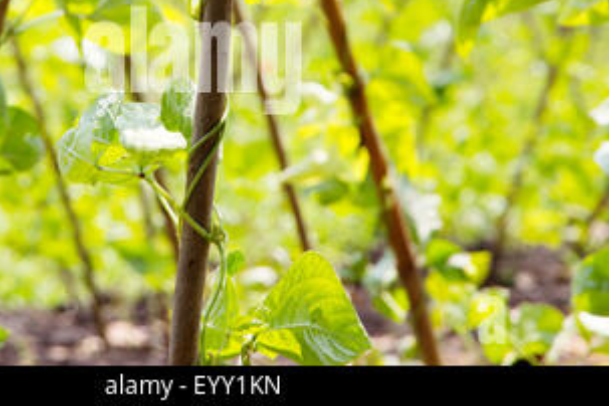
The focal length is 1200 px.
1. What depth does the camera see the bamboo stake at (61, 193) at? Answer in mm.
1952 millimetres
